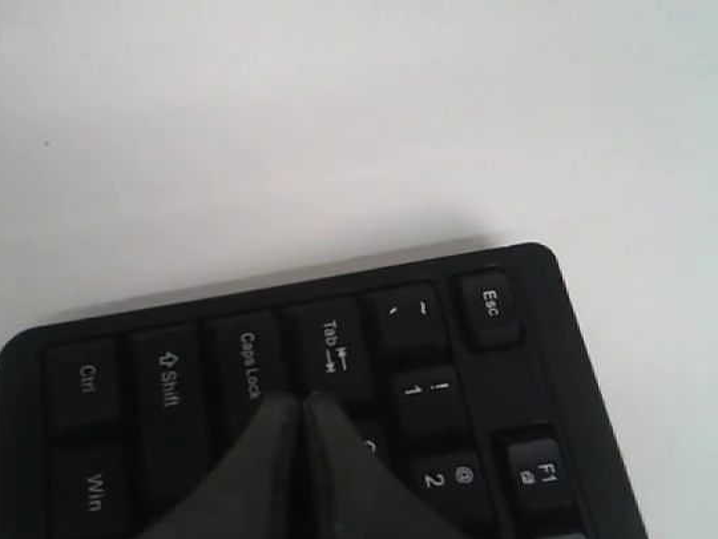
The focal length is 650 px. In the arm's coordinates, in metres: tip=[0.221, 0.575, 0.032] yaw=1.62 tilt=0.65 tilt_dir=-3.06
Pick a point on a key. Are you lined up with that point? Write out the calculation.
Key: at (81, 371)
Spot straight below the gripper: (297, 479)
Error right in the picture: about -0.050 m
Error up in the picture: about 0.022 m
Picture right, in the arm's axes = (cos(yaw), sin(yaw)) = (cos(1.62), sin(1.62)) = (-0.049, 0.999)
Picture up, in the arm's axes = (-sin(yaw), cos(yaw)) = (-0.999, -0.049)
Move = error right * picture right + error up * picture up = -0.050 * (-0.049, 0.999) + 0.022 * (-0.999, -0.049) = (-0.020, -0.051) m
New position = tip + move = (0.221, 0.575) + (-0.020, -0.051) = (0.201, 0.524) m
Distance to move = sqrt((-0.020)^2 + (-0.051)^2) = 0.055 m
Lined up (within 0.02 m)? 0.055 >= 0.02, so no
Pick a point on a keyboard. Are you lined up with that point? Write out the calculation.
Keyboard: at (454, 358)
Spot straight below the gripper: (297, 479)
Error right in the picture: about 0.035 m
Error up in the picture: about 0.026 m
Picture right, in the arm's axes = (cos(yaw), sin(yaw)) = (cos(1.62), sin(1.62)) = (-0.049, 0.999)
Picture up, in the arm's axes = (-sin(yaw), cos(yaw)) = (-0.999, -0.049)
Move = error right * picture right + error up * picture up = 0.035 * (-0.049, 0.999) + 0.026 * (-0.999, -0.049) = (-0.028, 0.034) m
New position = tip + move = (0.221, 0.575) + (-0.028, 0.034) = (0.193, 0.609) m
Distance to move = sqrt((-0.028)^2 + 0.034^2) = 0.044 m
Lined up (within 0.02 m)? 0.044 >= 0.02, so no
